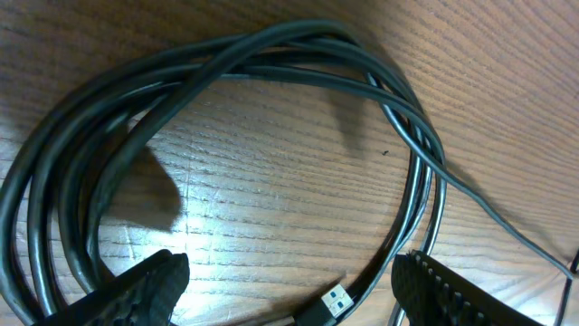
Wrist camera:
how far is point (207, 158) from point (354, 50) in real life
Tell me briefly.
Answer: Between point (354, 50) and point (207, 158), the distance is 60 mm.
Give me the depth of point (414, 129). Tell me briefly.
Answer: The camera sees point (414, 129) at a depth of 124 mm.
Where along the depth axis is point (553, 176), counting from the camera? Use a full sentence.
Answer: From where the picture was taken, point (553, 176) is about 206 mm away.
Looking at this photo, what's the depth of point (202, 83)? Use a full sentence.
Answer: As far as I can tell, point (202, 83) is 79 mm from the camera.
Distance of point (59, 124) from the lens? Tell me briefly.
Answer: The depth at point (59, 124) is 77 mm.
